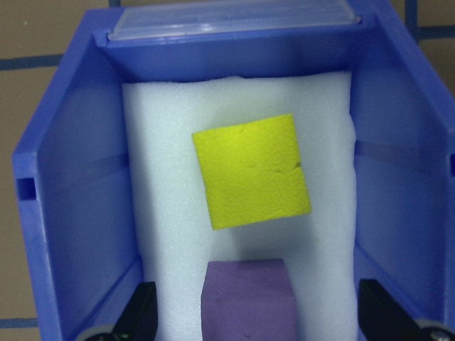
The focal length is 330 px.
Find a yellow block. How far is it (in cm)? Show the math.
Pixel: (252, 171)
Edge pixels: (204, 182), (301, 162)
Size in pixels = sqrt((301 - 204)**2 + (182 - 162)**2) = 99 px
Actual size ~ 5.6 cm
Distance from the camera = focal length * actual size / size in pixels = 330 * 5.6 / 99 = 18.7 cm
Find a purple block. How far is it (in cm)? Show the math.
Pixel: (249, 299)
Edge pixels: (202, 300), (295, 300)
Size in pixels = 295 - 202 = 93 px
Actual size ~ 5.7 cm
Distance from the camera = focal length * actual size / size in pixels = 330 * 5.7 / 93 = 20.2 cm
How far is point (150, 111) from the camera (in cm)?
24.7
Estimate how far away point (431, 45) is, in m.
0.263
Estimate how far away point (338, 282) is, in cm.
25.9
